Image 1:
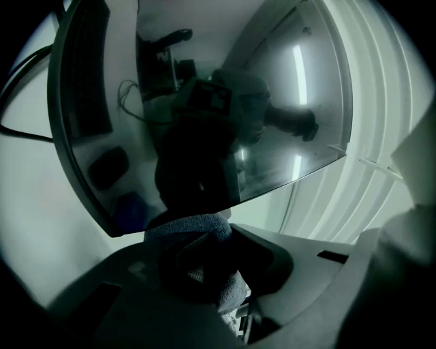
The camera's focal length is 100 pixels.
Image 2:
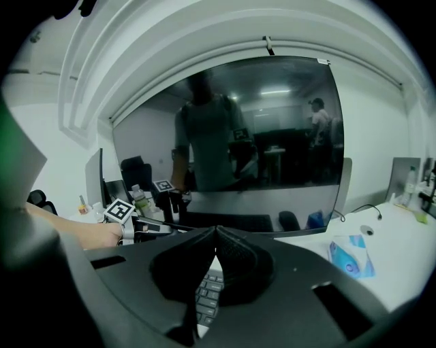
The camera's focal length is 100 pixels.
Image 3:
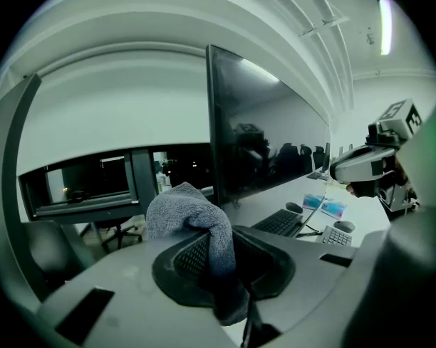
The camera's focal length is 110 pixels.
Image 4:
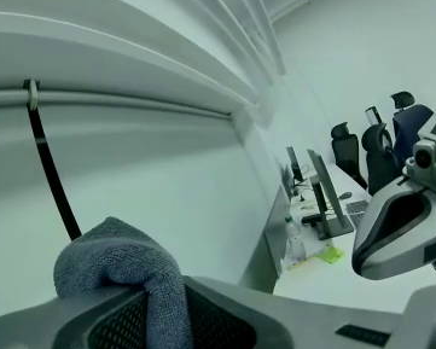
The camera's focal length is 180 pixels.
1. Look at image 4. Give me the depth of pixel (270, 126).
257.1 centimetres, roughly.
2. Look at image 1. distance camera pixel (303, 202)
Maybe 80.4 centimetres.
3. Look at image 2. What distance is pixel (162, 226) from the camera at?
That's 25.4 centimetres.
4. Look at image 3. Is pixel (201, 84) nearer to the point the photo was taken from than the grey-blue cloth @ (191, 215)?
No.
